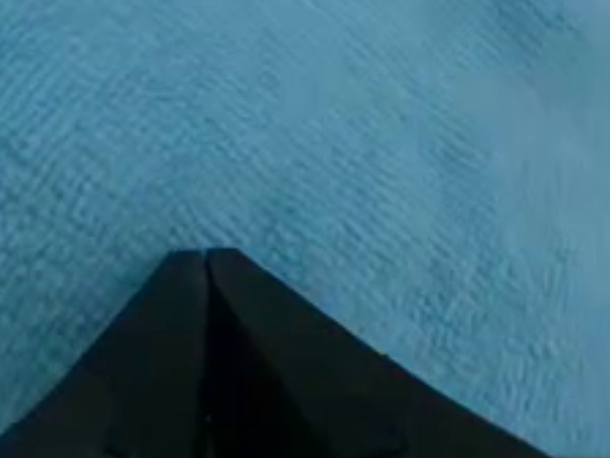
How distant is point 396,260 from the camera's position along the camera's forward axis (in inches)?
4.65

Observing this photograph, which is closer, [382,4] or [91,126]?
[91,126]

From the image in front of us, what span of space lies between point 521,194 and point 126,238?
2.25 inches

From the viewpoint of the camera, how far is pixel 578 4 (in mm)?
146

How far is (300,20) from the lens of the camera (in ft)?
0.398

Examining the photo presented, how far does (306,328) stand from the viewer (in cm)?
8.4

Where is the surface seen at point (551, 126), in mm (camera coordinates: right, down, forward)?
(35, -15, 137)

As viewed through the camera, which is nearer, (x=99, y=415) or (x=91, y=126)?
(x=99, y=415)

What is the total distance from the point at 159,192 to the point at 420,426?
0.161 ft

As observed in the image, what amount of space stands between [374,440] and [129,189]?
0.163 feet

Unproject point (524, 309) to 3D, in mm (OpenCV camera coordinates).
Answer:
(27, 10, 125)

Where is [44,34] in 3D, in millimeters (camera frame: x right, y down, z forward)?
(-32, -24, 103)

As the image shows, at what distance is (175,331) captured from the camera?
81 mm

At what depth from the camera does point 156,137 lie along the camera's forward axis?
0.107m

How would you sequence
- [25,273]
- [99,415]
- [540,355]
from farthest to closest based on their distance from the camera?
1. [540,355]
2. [25,273]
3. [99,415]

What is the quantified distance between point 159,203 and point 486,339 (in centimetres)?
4.6

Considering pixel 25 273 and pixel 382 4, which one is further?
pixel 382 4

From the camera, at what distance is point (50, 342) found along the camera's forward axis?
96 millimetres

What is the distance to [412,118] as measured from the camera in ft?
0.410

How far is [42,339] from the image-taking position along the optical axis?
95 mm

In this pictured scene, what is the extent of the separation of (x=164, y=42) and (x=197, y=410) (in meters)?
0.057

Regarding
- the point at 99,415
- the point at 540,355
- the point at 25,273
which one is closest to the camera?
the point at 99,415

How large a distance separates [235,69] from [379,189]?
2.4cm
